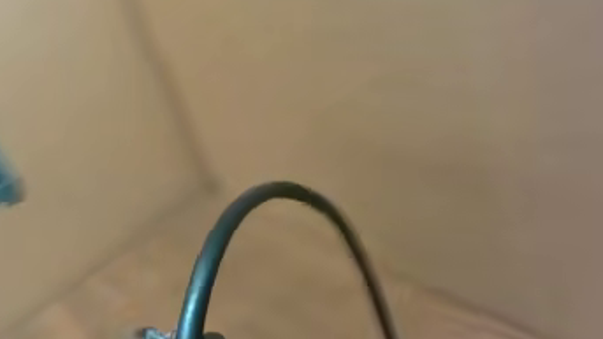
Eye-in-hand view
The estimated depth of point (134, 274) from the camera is 1.029 meters.
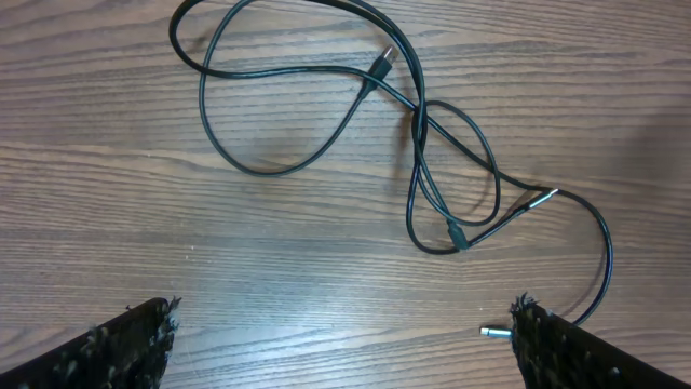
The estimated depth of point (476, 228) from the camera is 0.340 meters.
